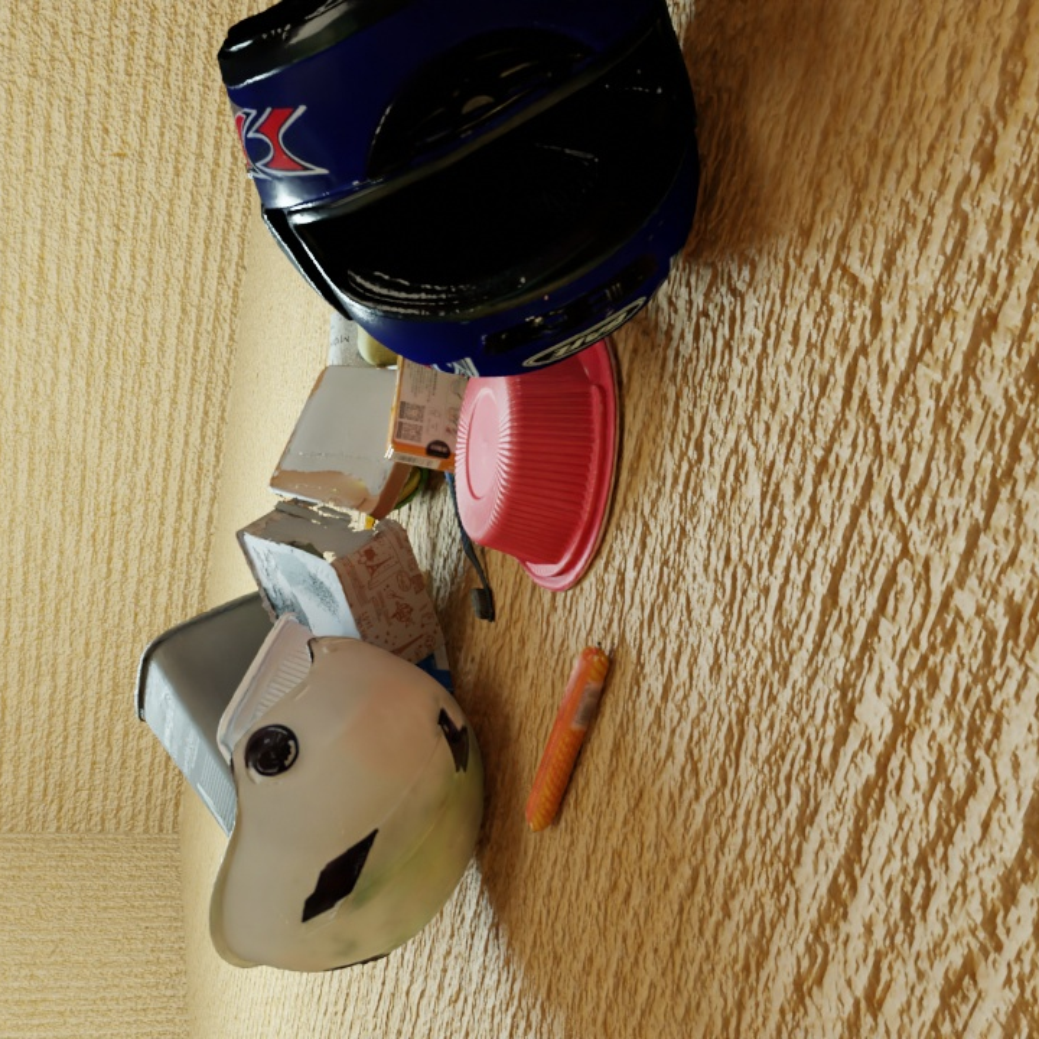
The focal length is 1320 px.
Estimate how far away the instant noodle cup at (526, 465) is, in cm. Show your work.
Opposite edges: (563, 359), (563, 591)
Real size across the view ≈ 15.7 cm
Size in the image = 591 − 359 = 232 px
Distance = focal length × real size ÷ size in the image = 1320 × 15.7 ÷ 232 = 89.3 cm
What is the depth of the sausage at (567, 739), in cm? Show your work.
Opposite edges: (600, 647), (535, 831)
Real size across the view ≈ 12.4 cm
Size in the image = √((600 − 535)² + (831 − 647)²) = 195 px
Distance = focal length × real size ÷ size in the image = 1320 × 12.4 ÷ 195 = 83.9 cm
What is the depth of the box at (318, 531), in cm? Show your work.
Opposite edges: (380, 368), (436, 678)
Real size across the view ≈ 27.2 cm
Size in the image = √((436 − 380)² + (678 − 368)²) = 315 px
Distance = focal length × real size ÷ size in the image = 1320 × 27.2 ÷ 315 = 114.0 cm
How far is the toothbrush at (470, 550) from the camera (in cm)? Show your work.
Opposite edges: (453, 475), (482, 619)
Real size across the view ≈ 12.2 cm
Size in the image = √((482 − 453)² + (619 − 475)²) = 147 px
Distance = focal length × real size ÷ size in the image = 1320 × 12.2 ÷ 147 = 109.6 cm
